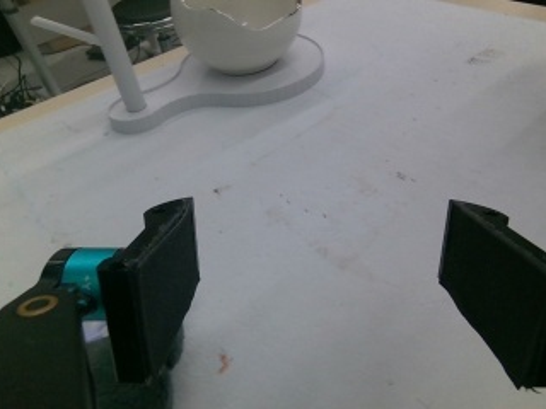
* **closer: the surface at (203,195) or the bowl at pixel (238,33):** The surface at (203,195)
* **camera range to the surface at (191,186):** 0.299m
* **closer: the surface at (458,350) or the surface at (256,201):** The surface at (458,350)
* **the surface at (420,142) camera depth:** 0.315m
